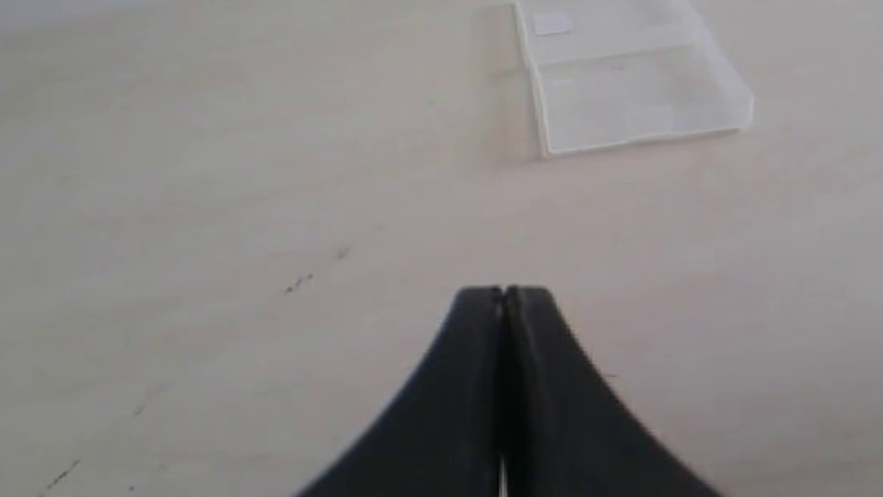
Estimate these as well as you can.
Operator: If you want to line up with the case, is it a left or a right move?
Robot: right
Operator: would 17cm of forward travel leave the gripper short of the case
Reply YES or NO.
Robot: YES.
